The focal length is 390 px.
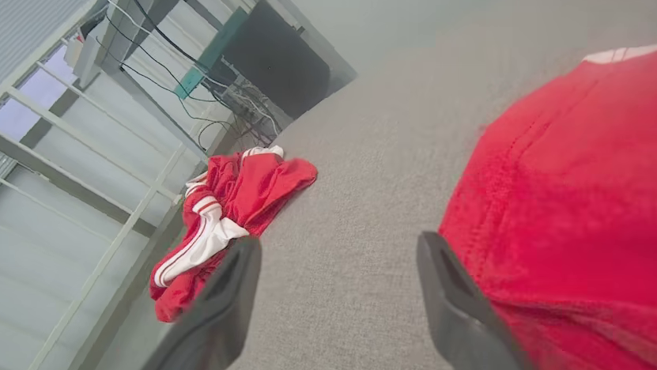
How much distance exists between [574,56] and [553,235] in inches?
5.92

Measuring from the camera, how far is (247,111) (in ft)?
5.318

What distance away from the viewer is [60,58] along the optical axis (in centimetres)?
221.4

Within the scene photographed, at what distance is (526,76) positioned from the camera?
0.239 meters

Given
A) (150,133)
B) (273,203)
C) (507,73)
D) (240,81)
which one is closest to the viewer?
(507,73)

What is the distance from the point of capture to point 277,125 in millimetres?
1640

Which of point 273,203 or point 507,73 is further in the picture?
point 273,203

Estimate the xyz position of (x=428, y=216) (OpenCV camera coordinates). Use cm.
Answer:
(5.8, 1.8, 22.5)

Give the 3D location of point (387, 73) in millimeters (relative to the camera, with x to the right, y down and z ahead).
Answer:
(63, -117, 422)

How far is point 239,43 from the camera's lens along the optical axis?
1.572 m

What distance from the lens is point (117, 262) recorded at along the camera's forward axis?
236.0 cm

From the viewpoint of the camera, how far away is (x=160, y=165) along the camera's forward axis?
255.5cm

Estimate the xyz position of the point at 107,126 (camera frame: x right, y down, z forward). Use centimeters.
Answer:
(-132.9, -35.2, 238.6)

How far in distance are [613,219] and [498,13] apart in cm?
27.4

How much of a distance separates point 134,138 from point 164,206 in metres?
0.460

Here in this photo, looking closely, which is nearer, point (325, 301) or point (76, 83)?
point (325, 301)

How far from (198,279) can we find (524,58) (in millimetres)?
346

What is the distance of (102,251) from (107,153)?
0.584 m

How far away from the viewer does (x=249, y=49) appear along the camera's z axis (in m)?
1.602

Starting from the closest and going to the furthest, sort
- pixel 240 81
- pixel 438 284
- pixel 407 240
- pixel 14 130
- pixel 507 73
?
pixel 438 284 → pixel 407 240 → pixel 507 73 → pixel 240 81 → pixel 14 130

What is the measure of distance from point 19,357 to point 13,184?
0.942 meters

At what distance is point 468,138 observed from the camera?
0.792 ft

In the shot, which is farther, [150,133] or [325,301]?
[150,133]
